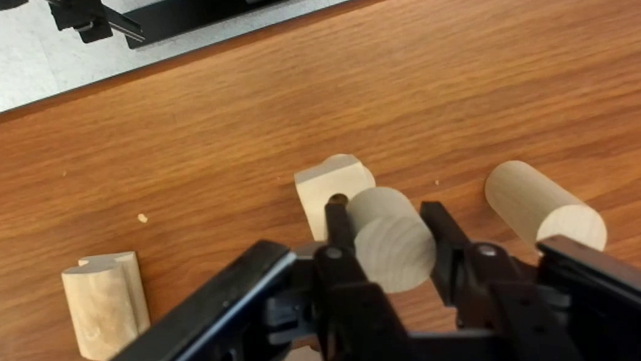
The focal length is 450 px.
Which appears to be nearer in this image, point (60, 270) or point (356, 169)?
point (356, 169)

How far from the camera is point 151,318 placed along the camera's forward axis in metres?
0.273

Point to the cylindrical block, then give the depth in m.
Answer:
(394, 255), 0.153 m

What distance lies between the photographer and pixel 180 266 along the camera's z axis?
10.49 inches

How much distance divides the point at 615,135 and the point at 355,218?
0.190m

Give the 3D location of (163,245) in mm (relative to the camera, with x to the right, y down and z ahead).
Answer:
(-93, 38, 264)

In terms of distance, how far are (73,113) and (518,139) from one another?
0.251m

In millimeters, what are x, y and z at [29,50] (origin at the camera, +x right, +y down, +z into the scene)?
(-581, -260, 890)

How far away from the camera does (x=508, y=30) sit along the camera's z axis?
247mm

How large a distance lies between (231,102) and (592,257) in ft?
0.618

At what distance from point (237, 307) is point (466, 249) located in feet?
0.225

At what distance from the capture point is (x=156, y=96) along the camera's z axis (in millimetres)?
247

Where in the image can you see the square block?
(315, 190)

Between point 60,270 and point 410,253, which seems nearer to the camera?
point 410,253

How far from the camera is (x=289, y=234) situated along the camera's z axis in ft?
0.872

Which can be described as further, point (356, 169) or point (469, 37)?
point (469, 37)

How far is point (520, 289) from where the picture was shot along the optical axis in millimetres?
102

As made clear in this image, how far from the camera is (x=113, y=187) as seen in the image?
25.6 centimetres

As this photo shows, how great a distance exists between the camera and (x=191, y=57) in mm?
245
